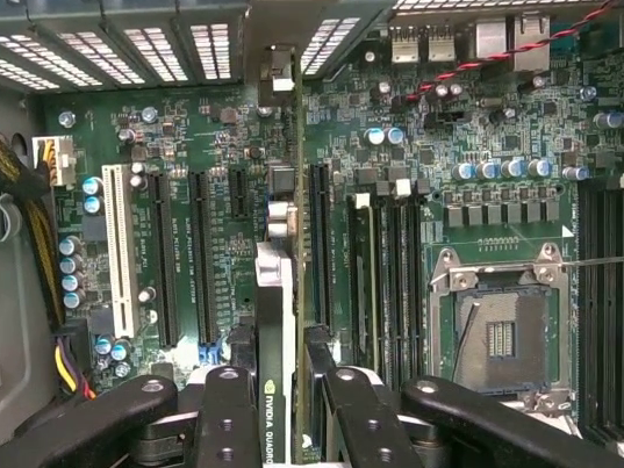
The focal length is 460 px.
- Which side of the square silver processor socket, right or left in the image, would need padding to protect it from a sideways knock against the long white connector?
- left
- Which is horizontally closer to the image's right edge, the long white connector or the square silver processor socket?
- the square silver processor socket
